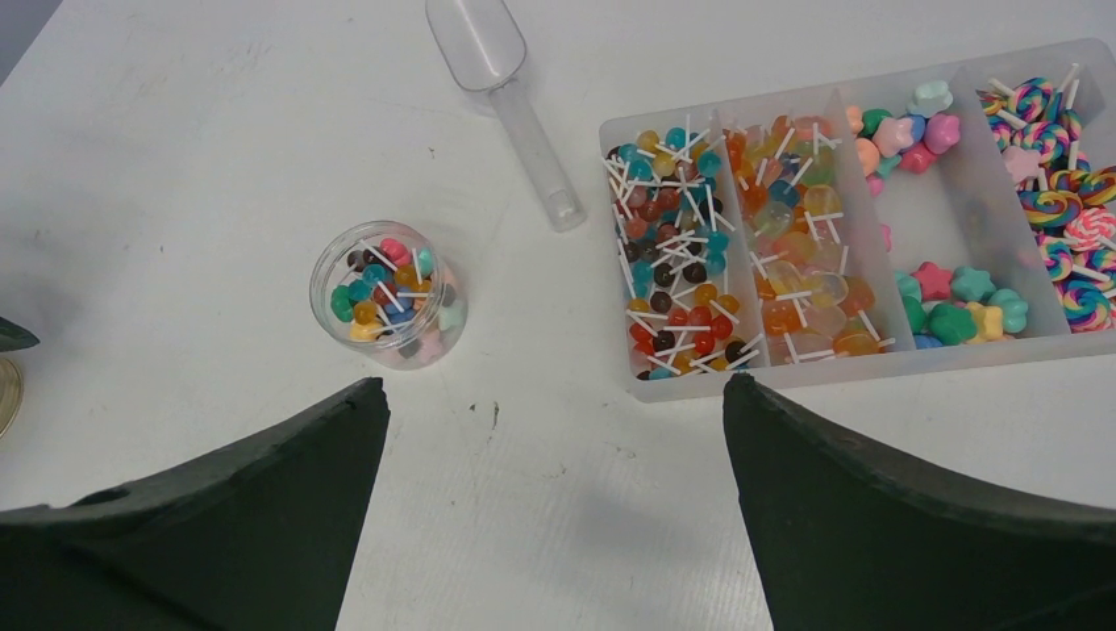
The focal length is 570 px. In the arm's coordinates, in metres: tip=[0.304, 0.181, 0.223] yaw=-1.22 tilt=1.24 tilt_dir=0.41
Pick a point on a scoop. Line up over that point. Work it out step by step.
Scoop: pixel (486, 72)
Spot straight below the gripper: (618, 468)
Offset right in the image: about -0.089 m
Offset up in the image: about 0.293 m
Image right, in the arm's axes = (cos(yaw), sin(yaw)) = (cos(-1.22), sin(-1.22)) = (0.344, -0.939)
Image up, in the arm's axes = (-sin(yaw), cos(yaw)) = (0.939, 0.344)
Move = offset right * image right + offset up * image up = -0.089 * (0.344, -0.939) + 0.293 * (0.939, 0.344) = (0.245, 0.184) m
Target = tip + move = (0.304, 0.181) + (0.245, 0.184) = (0.549, 0.365) m
Length of the move = sqrt(0.245^2 + 0.184^2) = 0.306 m
Lined up to begin with (within 0.02 m)? 0.306 >= 0.02, so no
